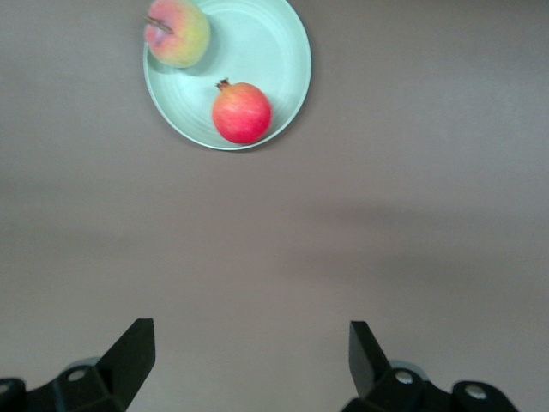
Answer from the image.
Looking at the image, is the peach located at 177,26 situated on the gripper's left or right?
left
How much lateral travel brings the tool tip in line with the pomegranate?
left by 3 cm
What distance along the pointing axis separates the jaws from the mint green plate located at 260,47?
approximately 34 cm
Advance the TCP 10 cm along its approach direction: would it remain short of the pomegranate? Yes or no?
yes
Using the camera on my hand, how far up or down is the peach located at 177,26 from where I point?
up by 25 cm
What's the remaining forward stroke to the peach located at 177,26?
approximately 27 cm
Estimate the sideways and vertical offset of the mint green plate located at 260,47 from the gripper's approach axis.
left by 1 cm, up by 25 cm
